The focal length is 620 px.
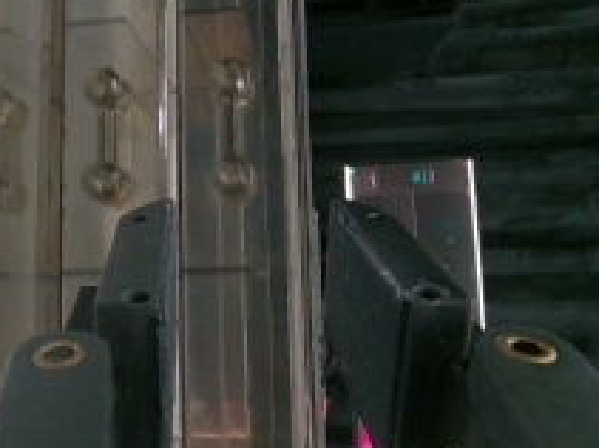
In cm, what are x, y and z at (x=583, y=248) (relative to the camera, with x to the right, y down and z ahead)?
(80.7, 6.8, 193.6)

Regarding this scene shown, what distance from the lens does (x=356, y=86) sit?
199.7 cm

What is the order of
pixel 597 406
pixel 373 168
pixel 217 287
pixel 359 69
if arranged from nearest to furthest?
pixel 597 406 < pixel 217 287 < pixel 373 168 < pixel 359 69

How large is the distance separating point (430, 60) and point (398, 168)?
0.36 m

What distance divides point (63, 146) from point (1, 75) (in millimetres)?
29

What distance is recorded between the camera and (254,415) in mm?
147

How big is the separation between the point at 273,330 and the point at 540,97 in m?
1.98

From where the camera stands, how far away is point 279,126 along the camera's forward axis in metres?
0.16

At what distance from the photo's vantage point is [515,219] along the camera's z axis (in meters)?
1.95

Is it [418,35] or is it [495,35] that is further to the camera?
[495,35]

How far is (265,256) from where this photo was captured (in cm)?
15.4

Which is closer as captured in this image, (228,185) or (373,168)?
(228,185)

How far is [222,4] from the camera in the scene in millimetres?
162

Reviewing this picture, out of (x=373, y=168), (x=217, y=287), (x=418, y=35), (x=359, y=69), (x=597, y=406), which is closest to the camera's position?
(x=597, y=406)

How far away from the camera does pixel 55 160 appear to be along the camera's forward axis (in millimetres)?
160

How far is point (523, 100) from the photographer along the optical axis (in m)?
1.96

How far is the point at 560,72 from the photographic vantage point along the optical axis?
195.0cm

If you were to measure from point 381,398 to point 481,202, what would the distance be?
1951 millimetres

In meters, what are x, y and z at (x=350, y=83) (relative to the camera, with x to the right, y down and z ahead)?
(0.154, -0.447, 1.998)

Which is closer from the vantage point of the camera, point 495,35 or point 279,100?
point 279,100

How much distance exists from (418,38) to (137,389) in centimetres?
163.2

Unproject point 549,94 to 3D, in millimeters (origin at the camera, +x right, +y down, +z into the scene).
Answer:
(726, -385, 1951)

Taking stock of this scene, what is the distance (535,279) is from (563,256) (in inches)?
4.05
